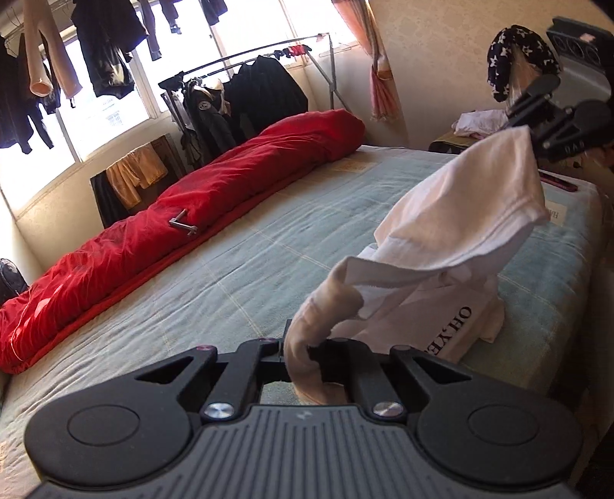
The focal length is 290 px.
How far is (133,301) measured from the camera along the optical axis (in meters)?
0.687

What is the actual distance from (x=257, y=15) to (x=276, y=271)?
2.900 m

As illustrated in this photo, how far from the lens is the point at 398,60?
1.573 m

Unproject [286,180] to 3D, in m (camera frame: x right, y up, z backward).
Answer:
(-0.057, 0.270, -0.952)

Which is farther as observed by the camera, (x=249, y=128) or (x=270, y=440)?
(x=249, y=128)

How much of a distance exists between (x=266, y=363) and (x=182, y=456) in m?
0.049

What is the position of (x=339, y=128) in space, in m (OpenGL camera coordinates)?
(0.134, 0.488, -0.980)

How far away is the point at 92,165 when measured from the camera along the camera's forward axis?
1.815 meters

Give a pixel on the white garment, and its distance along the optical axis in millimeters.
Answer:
(453, 230), 162 millimeters

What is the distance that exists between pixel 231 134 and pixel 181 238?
94.4 cm

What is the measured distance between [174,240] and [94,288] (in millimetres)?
307

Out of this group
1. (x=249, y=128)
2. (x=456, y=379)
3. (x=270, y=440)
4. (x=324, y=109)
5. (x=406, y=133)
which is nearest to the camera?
(x=270, y=440)

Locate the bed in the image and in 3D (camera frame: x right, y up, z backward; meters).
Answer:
[246, 269], at (-0.123, -0.021, -0.605)

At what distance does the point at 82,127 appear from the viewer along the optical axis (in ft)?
5.451

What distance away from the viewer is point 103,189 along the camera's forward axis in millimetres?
1479

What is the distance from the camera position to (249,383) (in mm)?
74

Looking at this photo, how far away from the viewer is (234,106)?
6.850 ft

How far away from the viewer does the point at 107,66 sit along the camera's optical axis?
1171 mm
